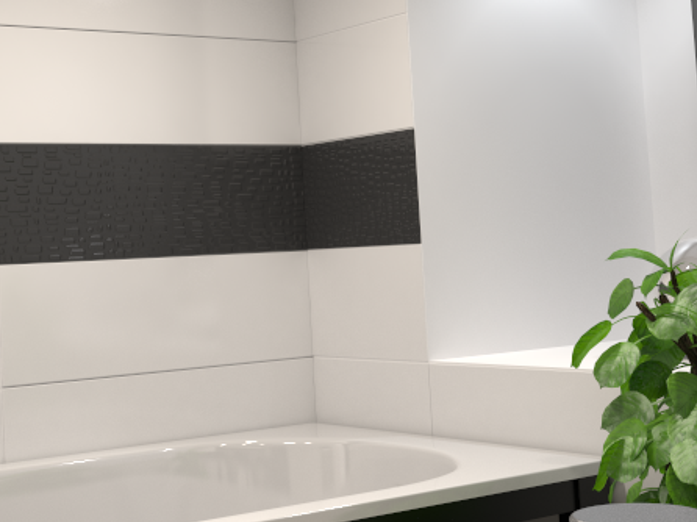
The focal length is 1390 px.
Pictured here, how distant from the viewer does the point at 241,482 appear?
11.1 ft

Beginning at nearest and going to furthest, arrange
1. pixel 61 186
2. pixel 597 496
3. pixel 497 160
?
1. pixel 597 496
2. pixel 61 186
3. pixel 497 160

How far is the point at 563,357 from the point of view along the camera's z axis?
3.31 metres

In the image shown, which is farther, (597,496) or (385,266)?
(385,266)

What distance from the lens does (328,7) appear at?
3582mm

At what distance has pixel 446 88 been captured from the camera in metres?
3.42

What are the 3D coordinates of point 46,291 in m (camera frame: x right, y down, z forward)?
(-0.71, 0.07, 3.22)

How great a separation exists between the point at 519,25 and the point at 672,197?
0.65 meters

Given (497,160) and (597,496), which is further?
(497,160)

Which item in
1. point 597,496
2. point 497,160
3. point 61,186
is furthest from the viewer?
point 497,160

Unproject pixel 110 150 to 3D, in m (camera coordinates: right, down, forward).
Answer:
(-0.58, -0.27, 3.34)

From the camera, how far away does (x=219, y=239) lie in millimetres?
3529

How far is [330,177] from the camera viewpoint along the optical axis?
3610 millimetres

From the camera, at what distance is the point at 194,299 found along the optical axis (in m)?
3.48

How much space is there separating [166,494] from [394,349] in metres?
0.65

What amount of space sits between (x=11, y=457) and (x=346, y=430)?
831 mm

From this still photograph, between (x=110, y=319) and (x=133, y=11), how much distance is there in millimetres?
764

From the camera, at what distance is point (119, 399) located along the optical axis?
11.0 ft

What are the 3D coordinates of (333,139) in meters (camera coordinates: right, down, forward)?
(-0.04, -0.31, 3.60)

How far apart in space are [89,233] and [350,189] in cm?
68

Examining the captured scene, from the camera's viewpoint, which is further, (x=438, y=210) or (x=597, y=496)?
(x=438, y=210)

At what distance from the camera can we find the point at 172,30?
3.46 m

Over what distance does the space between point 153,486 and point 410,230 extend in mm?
859
